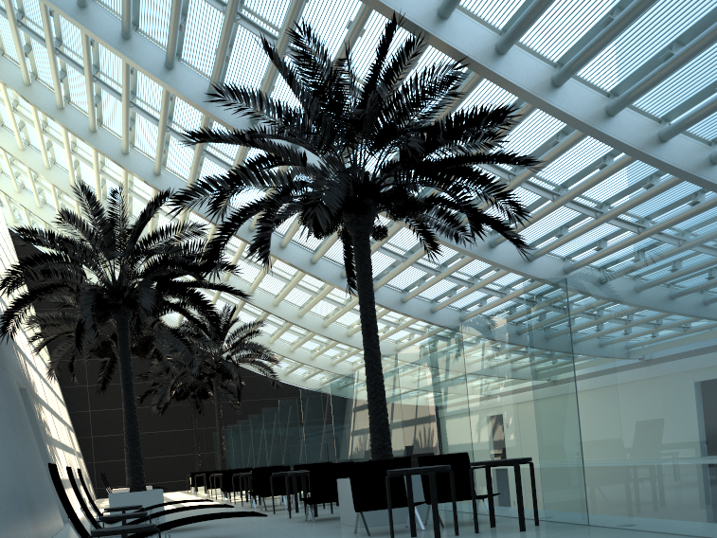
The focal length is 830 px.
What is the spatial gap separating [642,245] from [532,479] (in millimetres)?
2872

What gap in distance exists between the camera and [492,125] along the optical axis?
36.4 feet

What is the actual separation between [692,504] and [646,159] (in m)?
7.50

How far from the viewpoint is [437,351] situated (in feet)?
37.4

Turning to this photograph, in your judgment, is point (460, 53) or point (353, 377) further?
point (353, 377)

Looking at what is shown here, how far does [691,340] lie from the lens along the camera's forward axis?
6949 millimetres

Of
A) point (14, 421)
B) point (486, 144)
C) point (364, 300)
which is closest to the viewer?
point (364, 300)

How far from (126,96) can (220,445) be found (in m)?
13.6

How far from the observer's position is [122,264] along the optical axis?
1662 cm

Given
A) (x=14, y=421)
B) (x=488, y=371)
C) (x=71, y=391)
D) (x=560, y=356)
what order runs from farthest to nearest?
(x=71, y=391) > (x=14, y=421) > (x=488, y=371) > (x=560, y=356)

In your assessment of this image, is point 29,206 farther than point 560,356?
Yes

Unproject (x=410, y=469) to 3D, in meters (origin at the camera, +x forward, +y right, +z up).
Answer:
(8.29, 0.54, -2.03)

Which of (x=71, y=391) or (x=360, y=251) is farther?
(x=71, y=391)

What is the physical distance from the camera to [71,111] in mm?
23196

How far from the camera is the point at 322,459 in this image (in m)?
19.1

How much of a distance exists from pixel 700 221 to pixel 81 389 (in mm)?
36513

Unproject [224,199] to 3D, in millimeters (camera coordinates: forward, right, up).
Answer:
(12823, -1999, 997)

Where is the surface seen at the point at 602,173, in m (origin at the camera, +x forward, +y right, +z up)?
(14.63, 4.16, 1.58)

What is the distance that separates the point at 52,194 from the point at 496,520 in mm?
25532

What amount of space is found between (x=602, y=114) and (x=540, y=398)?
5.98m

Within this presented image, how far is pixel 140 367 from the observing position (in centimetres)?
4020

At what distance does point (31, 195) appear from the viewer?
113ft

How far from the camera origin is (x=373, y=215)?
12093 millimetres
